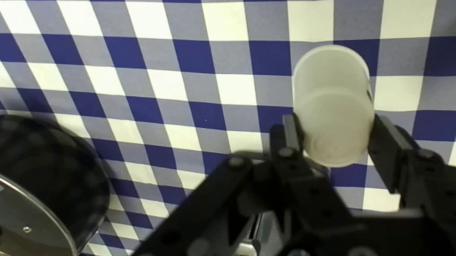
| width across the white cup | 38 mm |
